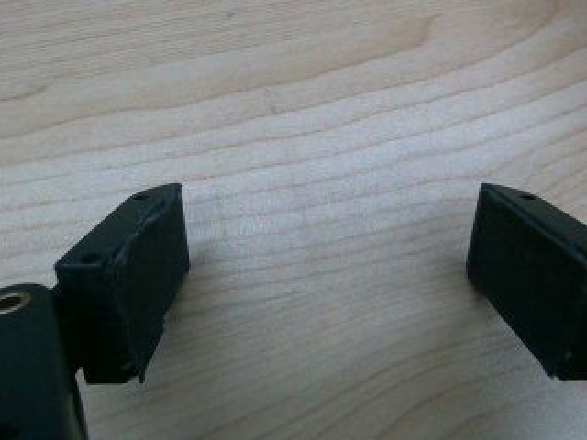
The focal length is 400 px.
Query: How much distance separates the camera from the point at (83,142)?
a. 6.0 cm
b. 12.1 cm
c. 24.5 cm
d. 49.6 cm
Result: b
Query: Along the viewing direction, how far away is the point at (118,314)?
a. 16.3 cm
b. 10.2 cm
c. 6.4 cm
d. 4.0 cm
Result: c
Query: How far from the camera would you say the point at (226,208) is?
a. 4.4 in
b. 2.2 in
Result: a
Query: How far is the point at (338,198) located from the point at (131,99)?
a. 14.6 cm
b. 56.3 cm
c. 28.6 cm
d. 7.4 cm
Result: d
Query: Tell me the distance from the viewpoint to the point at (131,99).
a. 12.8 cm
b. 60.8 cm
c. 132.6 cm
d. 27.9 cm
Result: a
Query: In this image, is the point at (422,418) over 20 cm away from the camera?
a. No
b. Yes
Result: a
